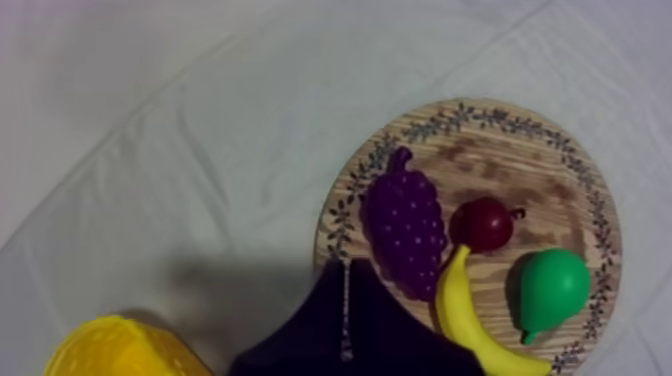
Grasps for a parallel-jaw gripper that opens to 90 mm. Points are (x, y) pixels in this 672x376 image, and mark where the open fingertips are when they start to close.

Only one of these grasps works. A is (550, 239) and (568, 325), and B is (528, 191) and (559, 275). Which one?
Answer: A

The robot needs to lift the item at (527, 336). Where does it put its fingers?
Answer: [[540, 244], [555, 332]]

